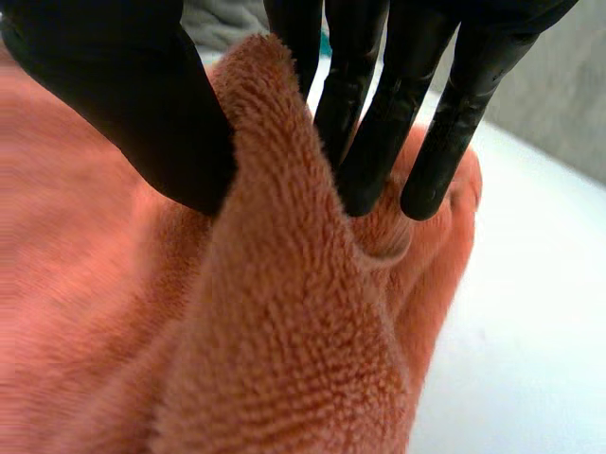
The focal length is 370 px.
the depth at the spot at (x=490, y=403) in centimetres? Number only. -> 16.7
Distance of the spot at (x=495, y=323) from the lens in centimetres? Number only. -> 21.0
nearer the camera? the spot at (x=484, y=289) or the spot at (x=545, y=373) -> spot at (x=545, y=373)
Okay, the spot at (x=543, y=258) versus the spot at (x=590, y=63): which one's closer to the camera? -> spot at (x=543, y=258)
